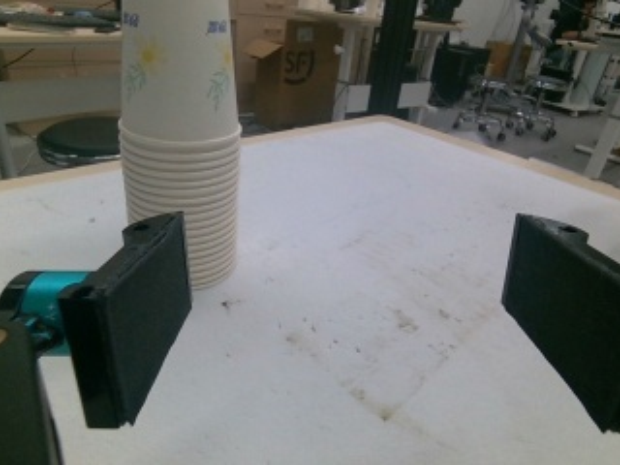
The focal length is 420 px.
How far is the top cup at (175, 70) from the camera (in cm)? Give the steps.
Real size: about 5.8 cm
Opposite edges: (123, 70), (233, 70)
Size in pixels = 233 - 123 = 110 px
Distance = focal length * real size / size in pixels = 420 * 5.8 / 110 = 22.1 cm
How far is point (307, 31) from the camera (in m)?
2.50
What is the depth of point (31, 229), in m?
0.32
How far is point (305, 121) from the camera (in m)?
2.81
